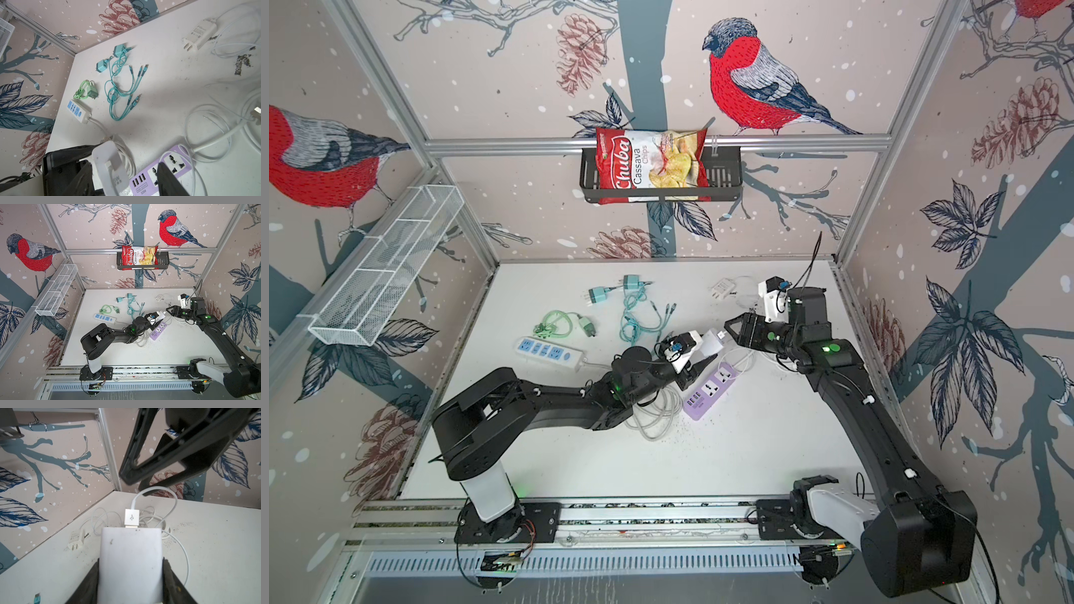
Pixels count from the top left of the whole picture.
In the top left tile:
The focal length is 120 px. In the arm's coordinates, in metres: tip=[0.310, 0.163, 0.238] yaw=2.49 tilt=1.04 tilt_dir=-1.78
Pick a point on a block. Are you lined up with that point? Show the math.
Block: pixel (109, 161)
Going straight down, the gripper lands at: (179, 161)
Gap right in the picture ≈ -0.034 m
Gap up in the picture ≈ 0.004 m
Picture right, in the arm's axes = (cos(yaw), sin(yaw)) = (cos(2.49), sin(2.49)) = (-0.795, 0.606)
Picture up, in the arm's axes = (-sin(yaw), cos(yaw)) = (-0.606, -0.795)
Move = gap right × picture right + gap up × picture up = -0.034 × (-0.795, 0.606) + 0.004 × (-0.606, -0.795) = (0.025, -0.024) m
Target = tip + move = (0.310, 0.163) + (0.025, -0.024) = (0.335, 0.139) m
Distance to move = √(0.025² + (-0.024)²) = 0.035 m
Lined up (within 0.02 m)? 0.035 ≥ 0.02, so no
